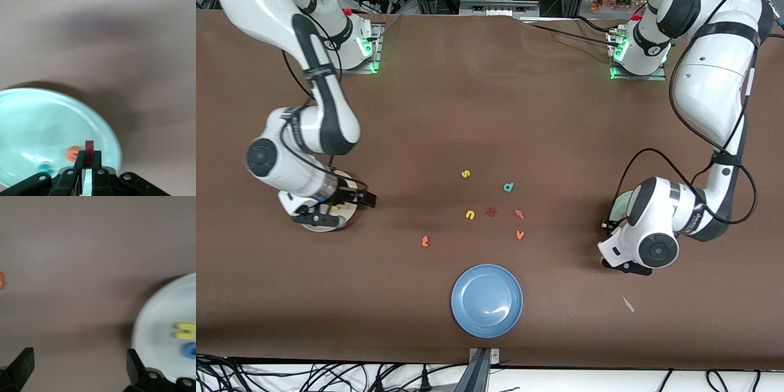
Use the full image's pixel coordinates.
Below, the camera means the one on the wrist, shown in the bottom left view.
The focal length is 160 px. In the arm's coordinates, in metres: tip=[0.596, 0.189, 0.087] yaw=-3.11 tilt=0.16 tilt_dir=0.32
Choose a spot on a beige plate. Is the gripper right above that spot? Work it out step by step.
Beige plate: at (156, 314)
Where the gripper would land: (93, 322)
Error right in the picture ≈ 0.094 m
Error up in the picture ≈ 0.019 m
Picture right, in the arm's axes = (cos(yaw), sin(yaw)) = (cos(-3.11), sin(-3.11)) = (-1.000, -0.032)
Picture up, in the arm's axes = (-sin(yaw), cos(yaw)) = (0.032, -1.000)
Move = error right × picture right + error up × picture up = 0.094 × (-1.000, -0.032) + 0.019 × (0.032, -1.000) = (-0.093, -0.022) m
Target = tip + move = (0.596, 0.189) + (-0.093, -0.022) = (0.503, 0.167) m
Length of the move = √((-0.093)² + (-0.022)²) = 0.096 m
Lined up (within 0.02 m)? 0.096 ≥ 0.02, so no
